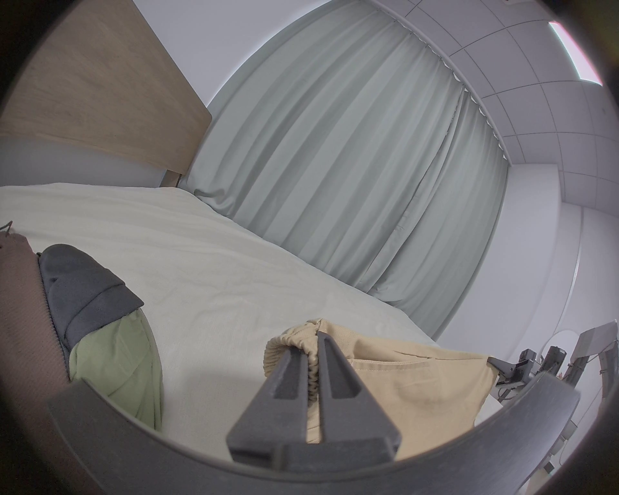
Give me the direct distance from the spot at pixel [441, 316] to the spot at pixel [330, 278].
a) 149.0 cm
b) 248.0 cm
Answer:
a
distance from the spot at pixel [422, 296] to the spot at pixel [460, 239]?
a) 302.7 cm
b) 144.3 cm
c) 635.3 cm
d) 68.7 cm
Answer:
d
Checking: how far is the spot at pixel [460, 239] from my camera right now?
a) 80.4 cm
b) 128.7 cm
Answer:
b
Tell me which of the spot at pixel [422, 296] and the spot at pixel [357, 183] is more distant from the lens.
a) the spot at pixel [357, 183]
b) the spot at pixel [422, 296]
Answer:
b
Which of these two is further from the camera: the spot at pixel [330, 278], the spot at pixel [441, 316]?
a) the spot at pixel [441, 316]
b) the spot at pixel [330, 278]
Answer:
a
